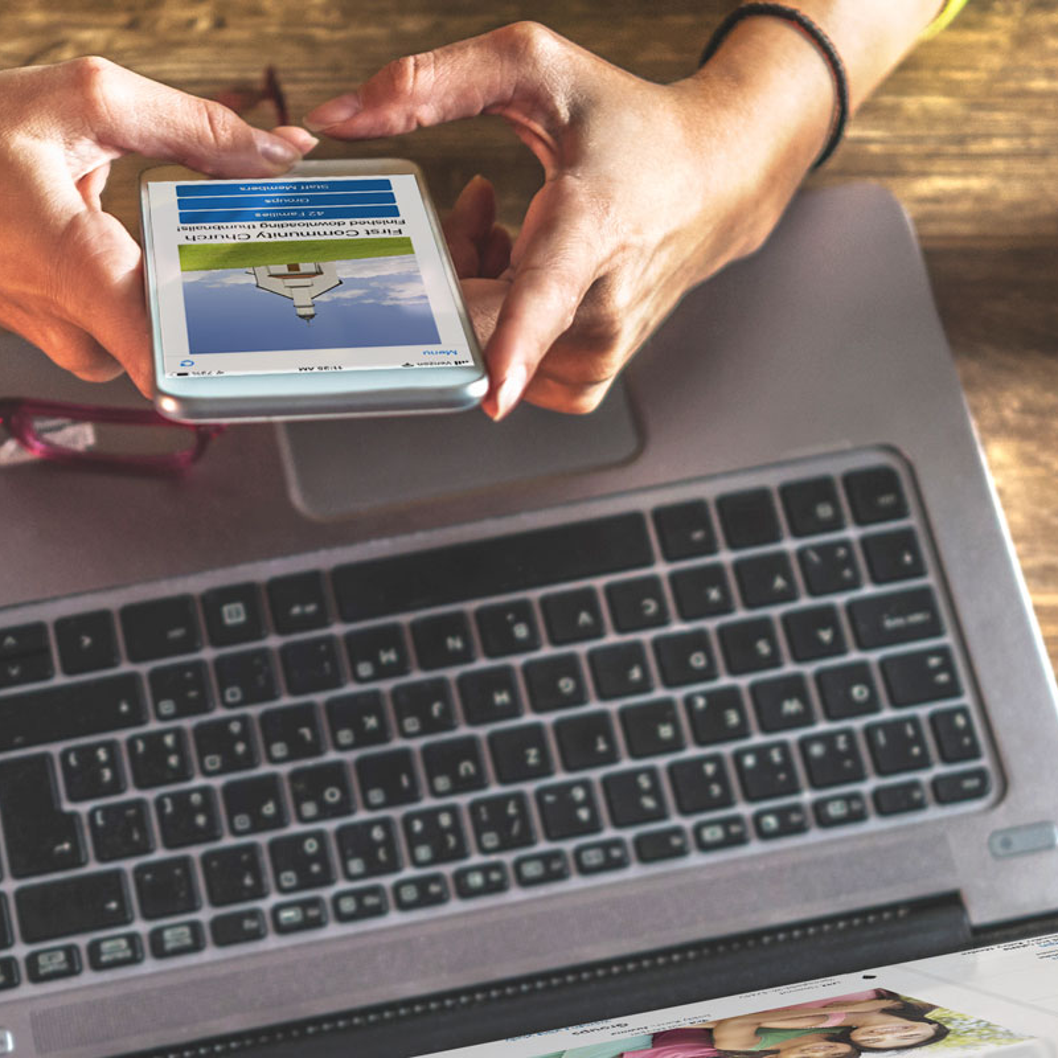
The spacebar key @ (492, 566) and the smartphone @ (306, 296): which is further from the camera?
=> The spacebar key
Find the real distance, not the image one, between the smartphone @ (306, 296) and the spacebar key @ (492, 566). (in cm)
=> 11.8 centimeters
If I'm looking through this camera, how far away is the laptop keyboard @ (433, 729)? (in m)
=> 0.511 meters
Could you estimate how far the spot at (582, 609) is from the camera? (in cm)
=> 52.2 centimeters
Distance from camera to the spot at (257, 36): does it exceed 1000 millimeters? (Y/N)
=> N
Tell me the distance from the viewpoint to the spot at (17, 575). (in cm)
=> 52.3 centimeters
